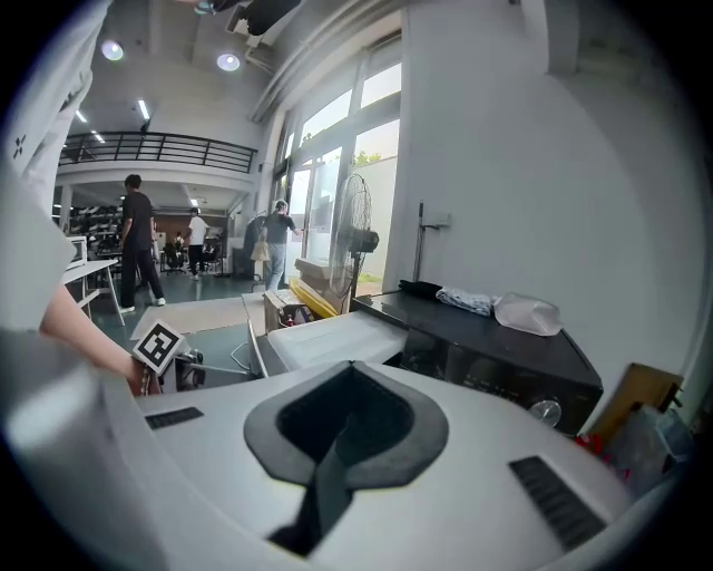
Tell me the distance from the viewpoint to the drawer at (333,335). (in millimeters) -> 345 mm
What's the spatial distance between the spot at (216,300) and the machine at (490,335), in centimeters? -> 339.5 cm
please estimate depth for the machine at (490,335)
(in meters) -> 0.299 m
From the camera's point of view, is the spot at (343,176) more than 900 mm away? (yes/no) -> Yes
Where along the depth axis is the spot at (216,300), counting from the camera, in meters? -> 2.410 m
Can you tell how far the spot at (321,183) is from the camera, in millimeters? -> 2426 mm
